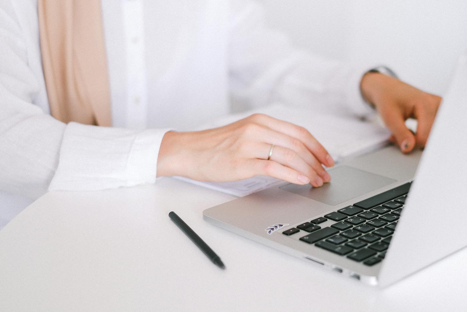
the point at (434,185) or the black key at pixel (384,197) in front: the point at (434,185)
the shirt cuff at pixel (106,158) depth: 42.1 inches
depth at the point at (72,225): 37.5 inches
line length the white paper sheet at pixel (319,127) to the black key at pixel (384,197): 12.8 inches
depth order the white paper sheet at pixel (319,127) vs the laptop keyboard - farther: the white paper sheet
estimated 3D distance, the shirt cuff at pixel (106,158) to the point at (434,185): 18.3 inches
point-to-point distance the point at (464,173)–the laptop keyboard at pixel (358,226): 6.0 inches
